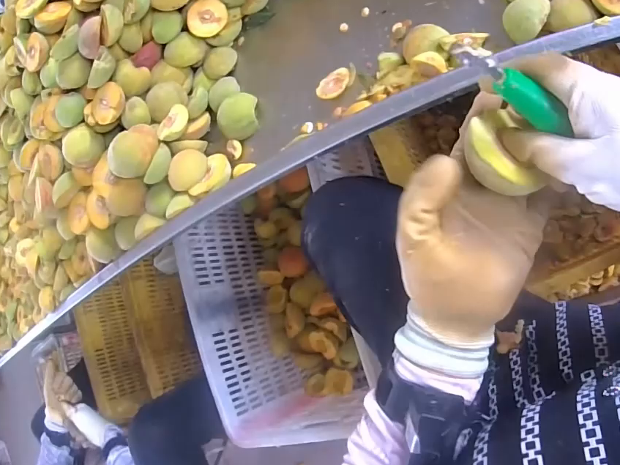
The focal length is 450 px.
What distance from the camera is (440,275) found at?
0.264 metres

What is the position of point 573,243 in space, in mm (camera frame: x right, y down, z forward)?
(412, 9, 622)

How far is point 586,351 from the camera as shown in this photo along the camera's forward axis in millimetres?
284

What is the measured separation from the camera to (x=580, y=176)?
7.91 inches

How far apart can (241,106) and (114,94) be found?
7.62 inches

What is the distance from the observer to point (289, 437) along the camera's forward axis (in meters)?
0.712

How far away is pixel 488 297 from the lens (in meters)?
0.265

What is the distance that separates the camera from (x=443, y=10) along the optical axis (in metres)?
0.442

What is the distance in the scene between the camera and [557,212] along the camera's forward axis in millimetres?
631

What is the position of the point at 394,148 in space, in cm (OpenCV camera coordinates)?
(11.5, -12.1, 62.5)

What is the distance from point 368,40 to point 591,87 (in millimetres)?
351

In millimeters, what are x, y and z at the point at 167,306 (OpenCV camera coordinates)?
(-370, 172, 1092)

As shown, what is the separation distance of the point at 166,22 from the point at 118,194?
0.814 feet

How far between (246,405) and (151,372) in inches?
11.30

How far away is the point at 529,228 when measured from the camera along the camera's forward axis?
0.900 feet

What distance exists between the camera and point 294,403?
911mm
